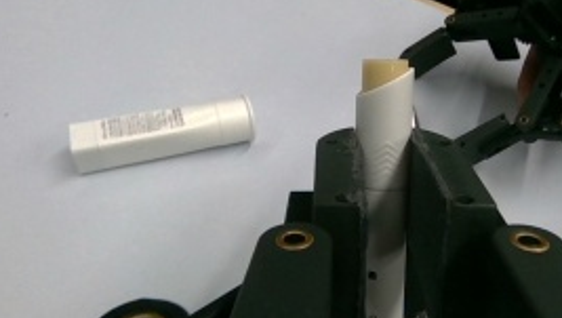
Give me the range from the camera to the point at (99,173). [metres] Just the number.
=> 0.245
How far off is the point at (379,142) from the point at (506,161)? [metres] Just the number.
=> 0.222
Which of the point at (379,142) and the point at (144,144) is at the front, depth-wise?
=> point at (379,142)
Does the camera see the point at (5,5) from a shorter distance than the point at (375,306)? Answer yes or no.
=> no
